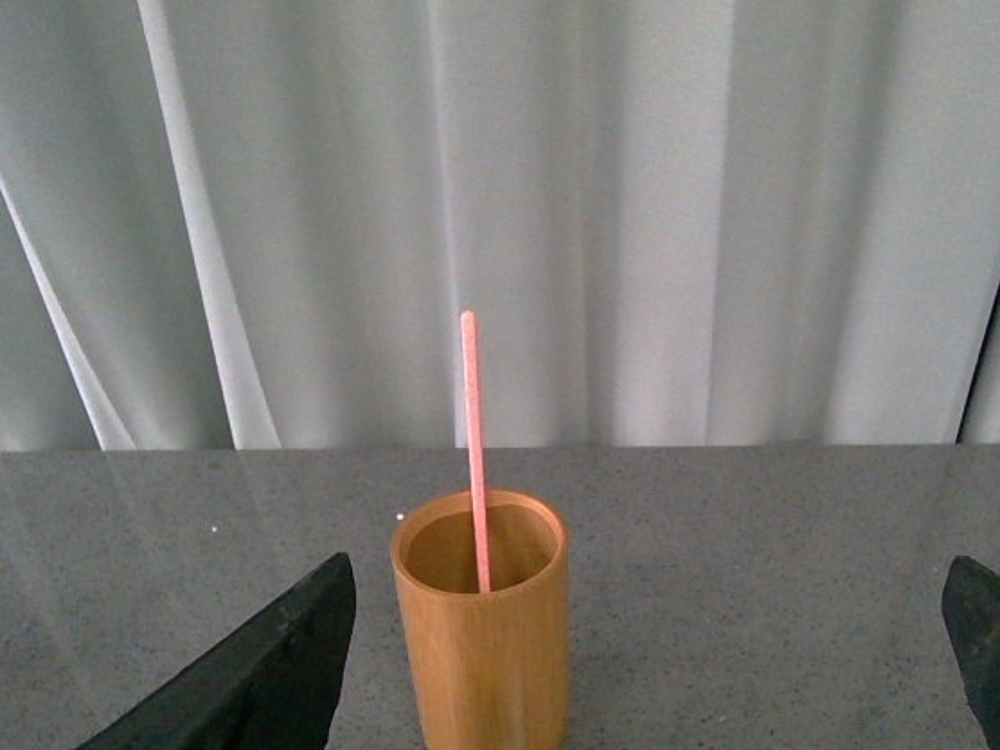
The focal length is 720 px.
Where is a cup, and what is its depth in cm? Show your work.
Location: (486, 651)
Endpoints: (405, 636), (567, 636)
Apparent size = 567 - 405 = 162 px
True size ~ 7.7 cm
Depth = focal length * true size / apparent size = 720 * 7.7 / 162 = 34.2 cm
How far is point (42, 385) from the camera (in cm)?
64.3
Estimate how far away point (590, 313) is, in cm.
61.7
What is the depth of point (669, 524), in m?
0.56
